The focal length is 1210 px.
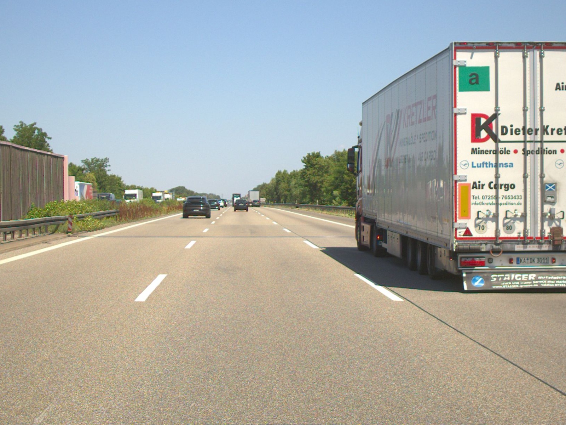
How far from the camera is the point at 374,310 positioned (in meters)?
16.5

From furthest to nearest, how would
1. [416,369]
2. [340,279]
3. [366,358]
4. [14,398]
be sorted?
[340,279]
[366,358]
[416,369]
[14,398]

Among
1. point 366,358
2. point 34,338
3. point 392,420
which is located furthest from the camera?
point 34,338

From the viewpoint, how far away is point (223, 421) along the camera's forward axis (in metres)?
8.36

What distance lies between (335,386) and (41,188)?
4079cm

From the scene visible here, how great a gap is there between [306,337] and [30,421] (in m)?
5.39

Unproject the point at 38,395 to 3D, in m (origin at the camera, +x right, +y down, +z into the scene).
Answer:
(-1.88, 1.40, 9.30)

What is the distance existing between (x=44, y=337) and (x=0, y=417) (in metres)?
4.74

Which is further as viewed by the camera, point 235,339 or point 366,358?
point 235,339

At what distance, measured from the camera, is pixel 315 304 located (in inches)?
678

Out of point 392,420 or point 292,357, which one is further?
point 292,357

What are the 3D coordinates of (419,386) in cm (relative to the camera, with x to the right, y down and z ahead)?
(112, 141, 994)

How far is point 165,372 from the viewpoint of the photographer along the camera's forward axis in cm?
1060

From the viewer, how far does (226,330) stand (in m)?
13.9

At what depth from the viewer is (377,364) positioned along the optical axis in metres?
11.2

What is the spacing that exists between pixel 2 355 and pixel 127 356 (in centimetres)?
120

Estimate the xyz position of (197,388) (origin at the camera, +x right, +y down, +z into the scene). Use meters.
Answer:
(-0.69, 1.42, 9.86)

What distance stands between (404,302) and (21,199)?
29.4m

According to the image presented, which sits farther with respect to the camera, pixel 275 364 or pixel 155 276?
pixel 155 276

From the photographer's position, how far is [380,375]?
34.6 feet

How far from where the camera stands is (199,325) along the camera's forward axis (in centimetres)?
1448

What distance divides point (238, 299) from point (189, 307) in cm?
140

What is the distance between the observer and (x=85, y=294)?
61.1 ft
